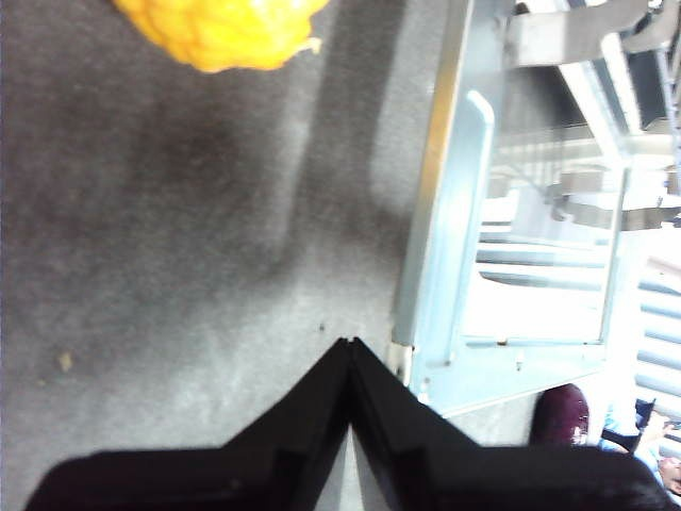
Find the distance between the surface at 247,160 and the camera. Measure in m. 0.139 m.
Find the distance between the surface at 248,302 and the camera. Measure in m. 0.148 m.
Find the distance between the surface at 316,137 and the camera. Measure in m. 0.159 m.
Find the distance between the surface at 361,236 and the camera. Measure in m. 0.187 m.
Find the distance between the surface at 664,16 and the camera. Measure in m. 0.194 m.
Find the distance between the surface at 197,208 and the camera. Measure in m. 0.129 m.
